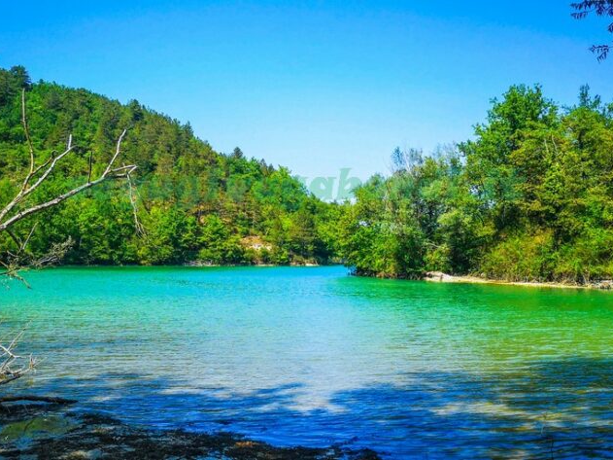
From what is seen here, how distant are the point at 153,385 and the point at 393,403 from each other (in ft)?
16.6

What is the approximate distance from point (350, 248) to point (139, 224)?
69.8m

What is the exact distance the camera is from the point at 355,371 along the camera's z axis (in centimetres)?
1420

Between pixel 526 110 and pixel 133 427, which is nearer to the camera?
pixel 133 427

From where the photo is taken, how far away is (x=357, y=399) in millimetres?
11294

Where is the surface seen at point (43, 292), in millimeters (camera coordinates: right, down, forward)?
(-18463, 4361, 39981)

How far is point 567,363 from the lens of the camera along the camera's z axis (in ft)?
49.3

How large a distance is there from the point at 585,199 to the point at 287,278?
34.0 m

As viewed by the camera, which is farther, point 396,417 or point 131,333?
point 131,333

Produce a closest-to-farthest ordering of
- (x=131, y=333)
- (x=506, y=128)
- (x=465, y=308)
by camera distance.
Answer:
(x=131, y=333)
(x=465, y=308)
(x=506, y=128)

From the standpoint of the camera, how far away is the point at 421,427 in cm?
920

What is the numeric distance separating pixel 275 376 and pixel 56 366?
5.47 meters

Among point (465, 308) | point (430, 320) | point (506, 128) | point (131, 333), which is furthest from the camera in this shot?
point (506, 128)

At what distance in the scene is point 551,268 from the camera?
53.0m

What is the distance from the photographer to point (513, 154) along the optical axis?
57745 mm

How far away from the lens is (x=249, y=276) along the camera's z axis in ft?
247

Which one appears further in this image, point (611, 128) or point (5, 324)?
point (611, 128)

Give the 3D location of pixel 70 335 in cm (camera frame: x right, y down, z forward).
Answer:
(-820, 365, 1984)

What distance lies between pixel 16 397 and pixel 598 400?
10.2m

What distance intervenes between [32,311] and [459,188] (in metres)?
46.7

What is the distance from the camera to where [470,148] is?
69.3m

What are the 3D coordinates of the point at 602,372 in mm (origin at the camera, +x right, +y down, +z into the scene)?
(6837, 3300, 13640)

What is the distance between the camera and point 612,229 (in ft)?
165
